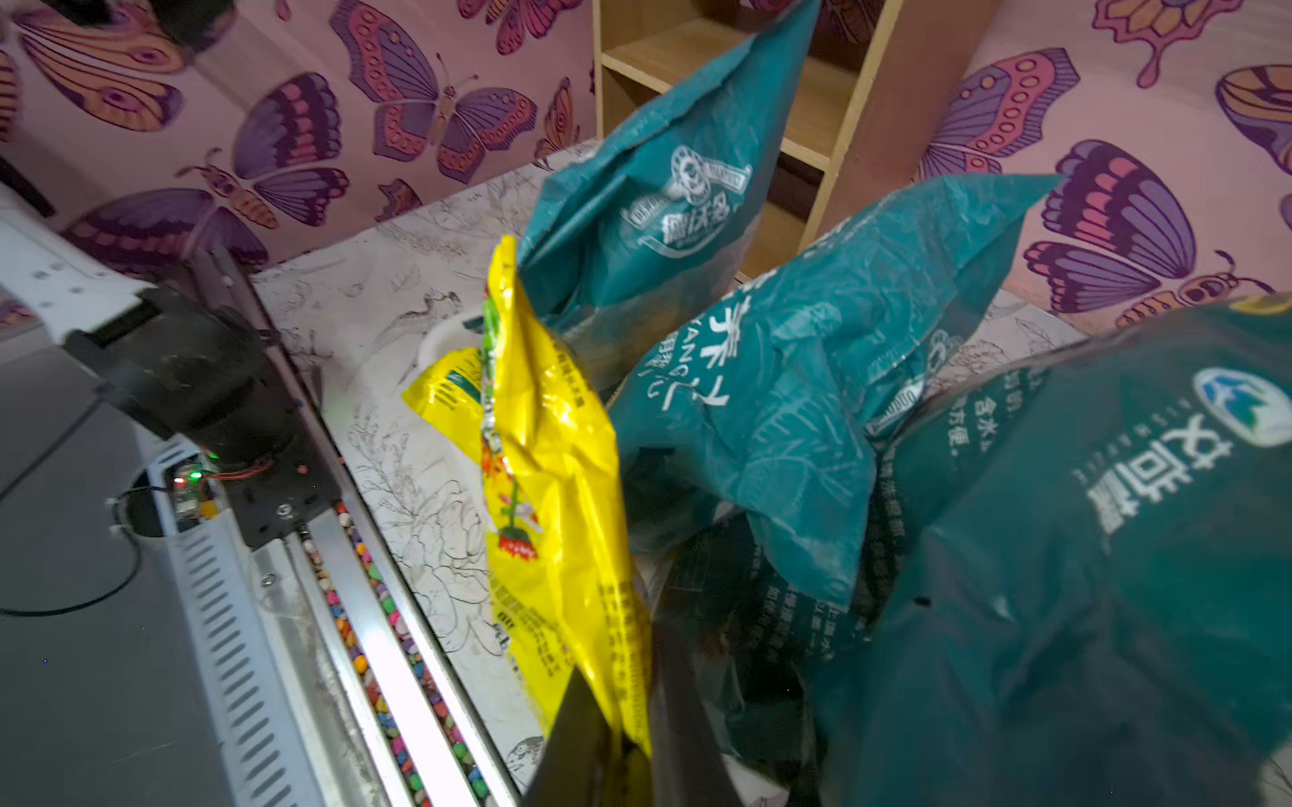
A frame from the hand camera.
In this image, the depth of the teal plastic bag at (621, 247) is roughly 21.4 cm.
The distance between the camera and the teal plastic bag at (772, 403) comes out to 12.9 cm.
